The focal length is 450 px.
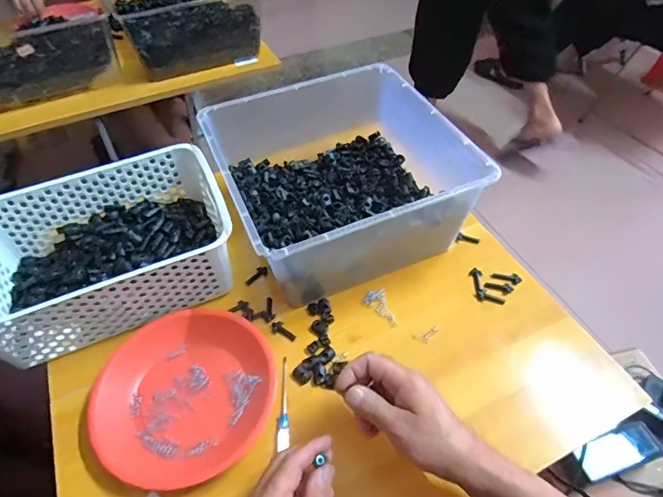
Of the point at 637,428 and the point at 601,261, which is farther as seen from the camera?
the point at 601,261

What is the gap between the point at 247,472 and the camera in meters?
0.451

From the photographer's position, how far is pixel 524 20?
141.3 cm

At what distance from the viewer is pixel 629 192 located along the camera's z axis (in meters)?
1.358

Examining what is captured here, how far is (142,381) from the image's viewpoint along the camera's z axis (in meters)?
0.510

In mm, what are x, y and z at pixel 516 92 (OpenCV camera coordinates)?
(684, -577, 1659)

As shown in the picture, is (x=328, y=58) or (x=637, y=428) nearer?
(x=637, y=428)

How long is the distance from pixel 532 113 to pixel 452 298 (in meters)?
1.047

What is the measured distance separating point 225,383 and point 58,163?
1.286m

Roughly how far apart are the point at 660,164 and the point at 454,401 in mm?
1340

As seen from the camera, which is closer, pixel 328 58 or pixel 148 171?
pixel 148 171

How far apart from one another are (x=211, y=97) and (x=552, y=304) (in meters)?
1.588

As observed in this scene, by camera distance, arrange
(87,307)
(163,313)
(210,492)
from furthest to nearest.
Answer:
(163,313) > (87,307) > (210,492)

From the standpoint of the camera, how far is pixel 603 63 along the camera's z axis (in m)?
1.725

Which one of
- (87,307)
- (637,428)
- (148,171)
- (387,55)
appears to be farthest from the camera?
(387,55)

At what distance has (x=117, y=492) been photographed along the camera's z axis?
0.447 m

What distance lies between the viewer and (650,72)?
156.1 cm

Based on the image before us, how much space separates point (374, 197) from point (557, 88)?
1.269 metres

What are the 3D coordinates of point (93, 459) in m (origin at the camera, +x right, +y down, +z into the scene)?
(-0.244, 0.216, 0.459)

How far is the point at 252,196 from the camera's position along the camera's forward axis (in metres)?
0.635

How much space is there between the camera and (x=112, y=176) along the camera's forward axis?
1.987 feet

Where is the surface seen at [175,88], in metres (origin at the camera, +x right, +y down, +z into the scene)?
(-0.356, -0.365, 1.024)

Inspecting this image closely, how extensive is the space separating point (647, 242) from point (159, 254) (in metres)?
1.439
